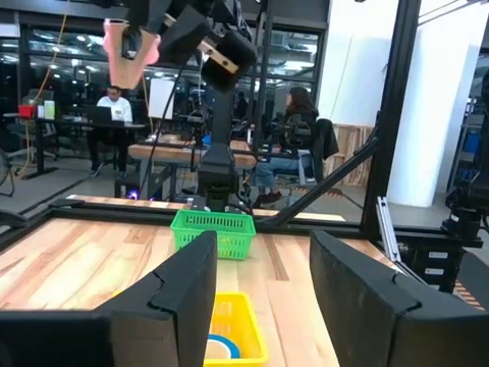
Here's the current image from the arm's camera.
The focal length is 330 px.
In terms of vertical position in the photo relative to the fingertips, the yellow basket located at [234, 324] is further down.
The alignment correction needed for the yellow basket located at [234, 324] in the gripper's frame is 1.2 centimeters left and 22.8 centimeters down.
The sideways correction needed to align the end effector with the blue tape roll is 1.7 centimeters left.
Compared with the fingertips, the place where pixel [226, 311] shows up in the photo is lower.
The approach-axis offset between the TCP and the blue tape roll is 17.1 centimeters.
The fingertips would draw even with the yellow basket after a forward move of 21.1 centimeters.
